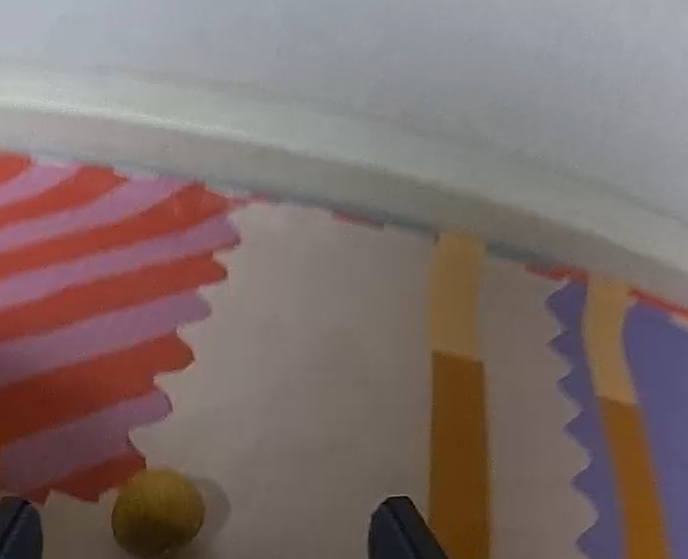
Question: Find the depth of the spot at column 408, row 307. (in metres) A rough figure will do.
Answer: 0.28 metres

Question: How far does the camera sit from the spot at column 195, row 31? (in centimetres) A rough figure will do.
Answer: 28 centimetres

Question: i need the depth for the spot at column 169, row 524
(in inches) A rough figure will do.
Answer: 6 inches

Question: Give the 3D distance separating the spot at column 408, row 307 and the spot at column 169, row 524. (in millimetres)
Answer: 160 millimetres

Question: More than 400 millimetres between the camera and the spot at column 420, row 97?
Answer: No

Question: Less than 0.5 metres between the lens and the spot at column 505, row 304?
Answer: Yes

